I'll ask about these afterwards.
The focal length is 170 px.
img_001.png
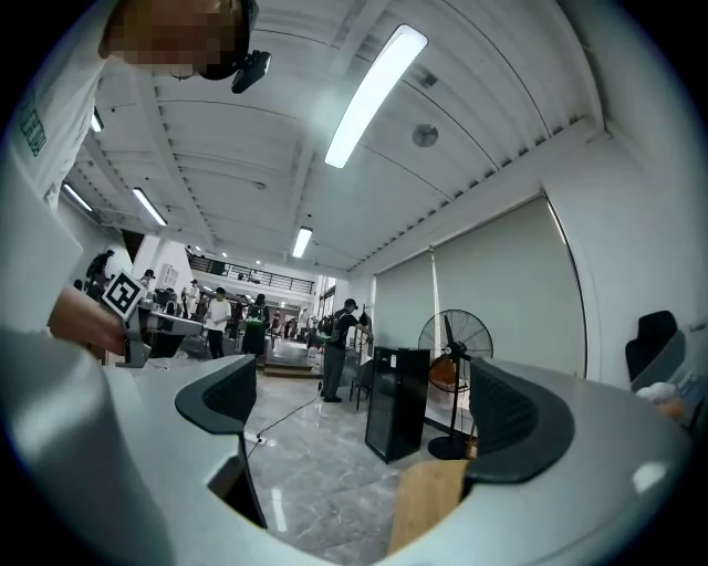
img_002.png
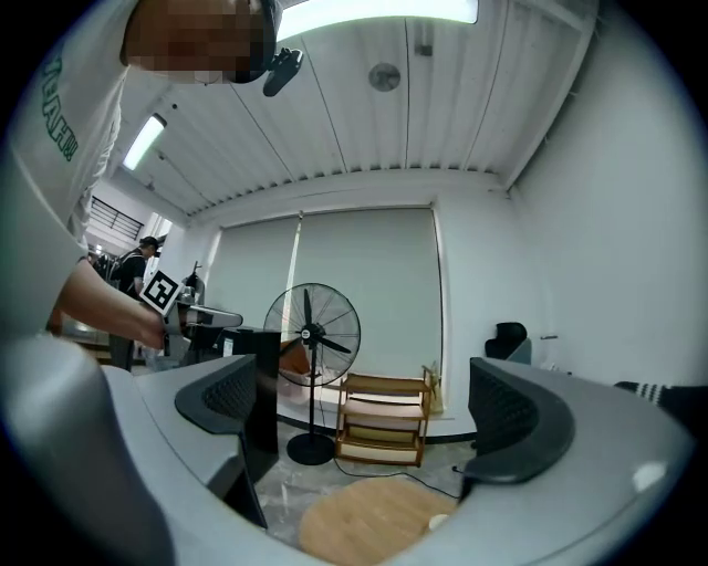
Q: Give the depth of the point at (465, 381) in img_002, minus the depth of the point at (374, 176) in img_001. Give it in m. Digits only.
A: -0.60
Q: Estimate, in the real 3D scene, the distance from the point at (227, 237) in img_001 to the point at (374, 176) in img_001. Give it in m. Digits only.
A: 3.51
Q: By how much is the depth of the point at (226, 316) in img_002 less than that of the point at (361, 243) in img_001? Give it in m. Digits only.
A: 3.02
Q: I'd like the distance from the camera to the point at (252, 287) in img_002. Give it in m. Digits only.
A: 2.01
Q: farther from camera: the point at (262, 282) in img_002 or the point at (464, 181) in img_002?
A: point at (262, 282) in img_002
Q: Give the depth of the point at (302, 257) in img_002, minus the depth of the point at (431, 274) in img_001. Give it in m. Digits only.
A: -0.46
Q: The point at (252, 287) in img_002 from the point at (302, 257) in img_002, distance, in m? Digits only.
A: 0.82
